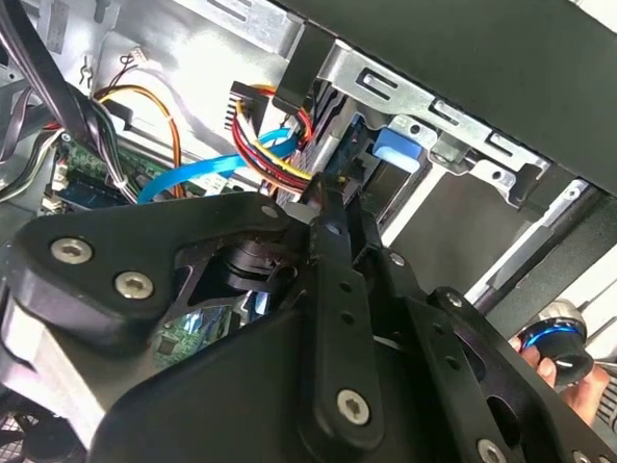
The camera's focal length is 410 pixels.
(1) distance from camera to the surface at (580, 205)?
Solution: 0.141 m
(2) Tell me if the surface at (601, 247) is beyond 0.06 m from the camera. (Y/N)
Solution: Y
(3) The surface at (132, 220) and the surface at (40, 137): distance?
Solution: 0.264 m
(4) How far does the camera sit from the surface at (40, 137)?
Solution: 0.288 m
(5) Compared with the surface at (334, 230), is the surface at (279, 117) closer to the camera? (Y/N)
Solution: N
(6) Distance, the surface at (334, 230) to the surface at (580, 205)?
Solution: 0.088 m
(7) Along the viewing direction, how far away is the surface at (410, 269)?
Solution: 0.125 m
